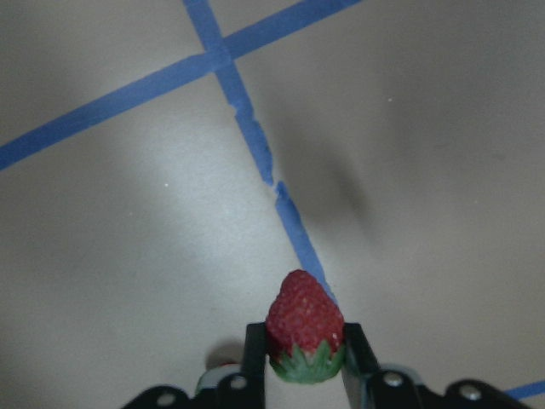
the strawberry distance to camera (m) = 0.14
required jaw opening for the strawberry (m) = 0.03
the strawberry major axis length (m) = 0.04
